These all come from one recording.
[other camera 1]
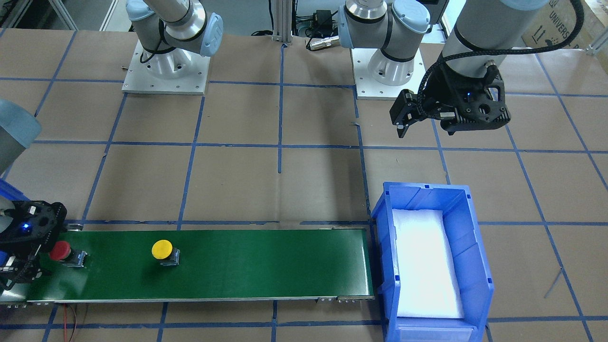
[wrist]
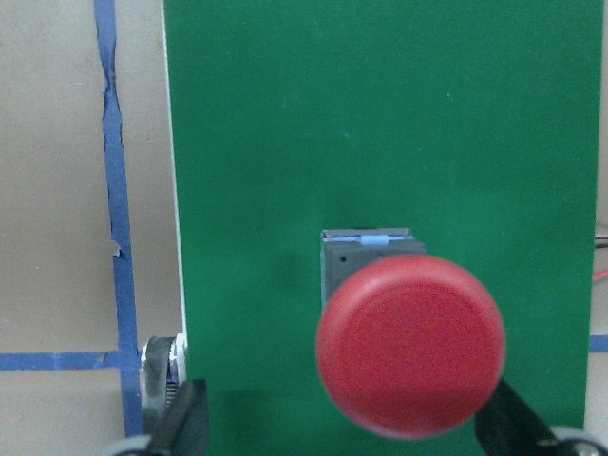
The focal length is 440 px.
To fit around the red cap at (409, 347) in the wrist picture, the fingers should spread 44 mm.
